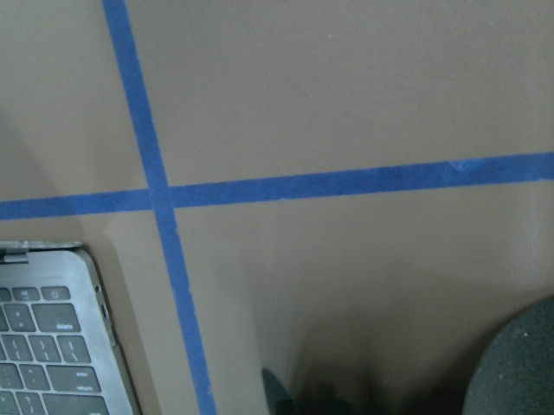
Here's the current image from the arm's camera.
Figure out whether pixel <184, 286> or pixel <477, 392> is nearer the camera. Pixel <477, 392> is closer to the camera.
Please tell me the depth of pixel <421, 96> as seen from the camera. I'd say 14.2 centimeters.
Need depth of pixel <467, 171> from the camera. About 14.5 centimeters.
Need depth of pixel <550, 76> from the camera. Somewhere near 13.1 centimeters.
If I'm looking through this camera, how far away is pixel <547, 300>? Somewhere near 15.1 centimeters.
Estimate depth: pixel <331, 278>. It's about 17.1 centimeters away.
